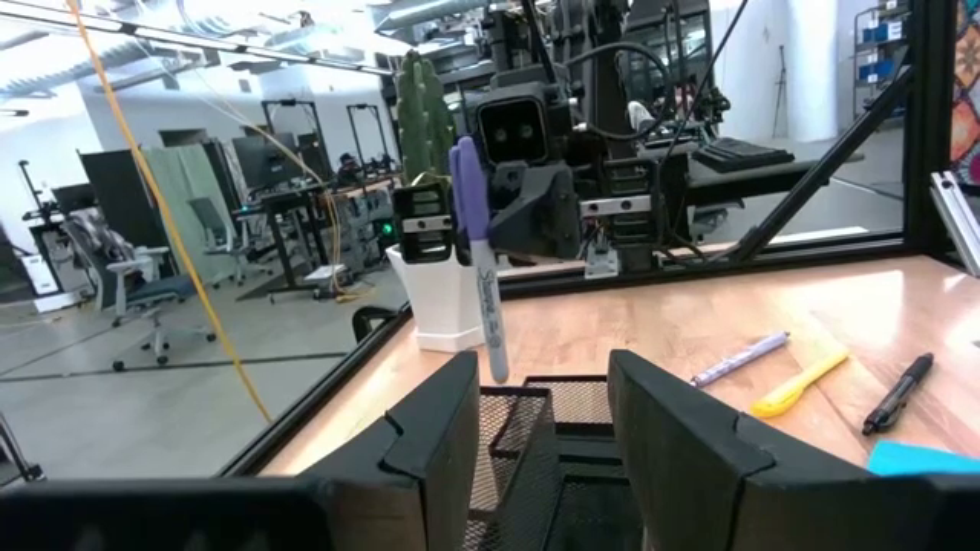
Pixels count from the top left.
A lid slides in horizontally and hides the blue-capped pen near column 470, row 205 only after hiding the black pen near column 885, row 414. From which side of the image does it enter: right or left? Right.
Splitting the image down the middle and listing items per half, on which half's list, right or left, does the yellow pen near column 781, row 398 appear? Right.
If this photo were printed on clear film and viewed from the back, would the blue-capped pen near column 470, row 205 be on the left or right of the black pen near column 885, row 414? Right.
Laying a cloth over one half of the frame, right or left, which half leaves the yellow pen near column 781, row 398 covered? Right.
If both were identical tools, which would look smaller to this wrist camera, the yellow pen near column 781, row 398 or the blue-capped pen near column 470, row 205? The yellow pen.
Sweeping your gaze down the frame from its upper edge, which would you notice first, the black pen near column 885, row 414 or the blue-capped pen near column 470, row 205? The blue-capped pen.
